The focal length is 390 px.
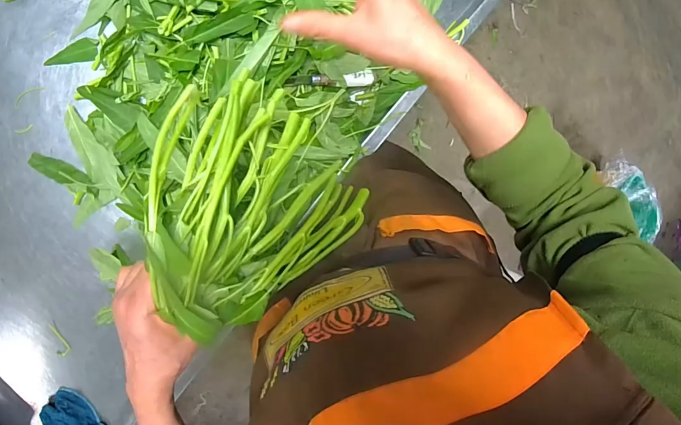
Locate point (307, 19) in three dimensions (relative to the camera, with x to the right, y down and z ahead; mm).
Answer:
(-30, -148, 277)

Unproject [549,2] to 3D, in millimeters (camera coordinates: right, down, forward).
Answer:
(930, -925, 1388)

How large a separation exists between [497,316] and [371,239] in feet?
0.694

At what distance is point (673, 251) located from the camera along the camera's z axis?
2.001 m

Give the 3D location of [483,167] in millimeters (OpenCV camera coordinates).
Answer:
(128, -39, 334)

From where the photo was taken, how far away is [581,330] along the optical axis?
17.3 cm

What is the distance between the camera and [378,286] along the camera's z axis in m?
0.258

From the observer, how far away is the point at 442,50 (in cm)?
26.8

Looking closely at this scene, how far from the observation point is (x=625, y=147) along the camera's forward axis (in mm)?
1667

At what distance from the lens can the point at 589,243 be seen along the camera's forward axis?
11.03 inches

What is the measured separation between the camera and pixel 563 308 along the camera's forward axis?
19.1cm

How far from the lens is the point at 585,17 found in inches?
56.92

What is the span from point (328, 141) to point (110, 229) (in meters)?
0.366

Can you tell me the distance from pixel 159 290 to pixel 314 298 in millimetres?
129

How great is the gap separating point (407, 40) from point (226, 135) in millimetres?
153

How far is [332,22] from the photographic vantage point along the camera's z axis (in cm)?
27.0

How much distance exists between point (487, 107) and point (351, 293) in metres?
0.181
